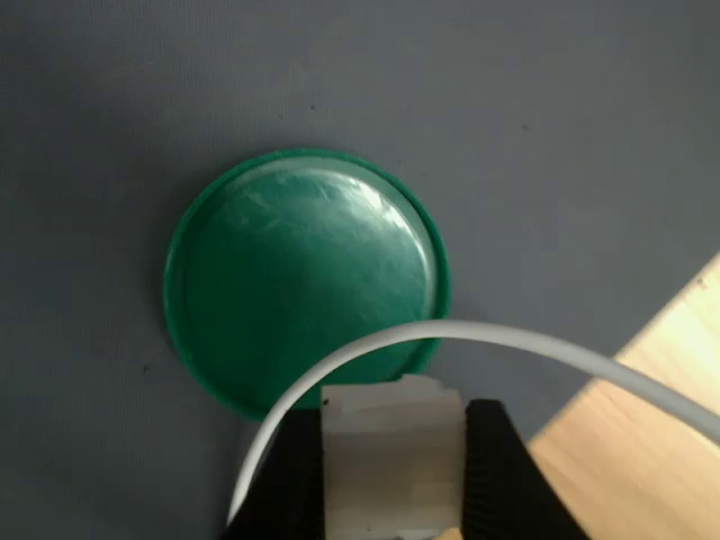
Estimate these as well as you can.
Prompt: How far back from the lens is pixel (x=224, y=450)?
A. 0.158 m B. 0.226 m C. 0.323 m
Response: A

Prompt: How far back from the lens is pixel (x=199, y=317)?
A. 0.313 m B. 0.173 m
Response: B

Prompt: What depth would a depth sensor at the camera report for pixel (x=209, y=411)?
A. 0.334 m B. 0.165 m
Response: B

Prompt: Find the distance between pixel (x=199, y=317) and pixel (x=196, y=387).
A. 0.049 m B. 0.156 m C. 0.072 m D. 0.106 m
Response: A

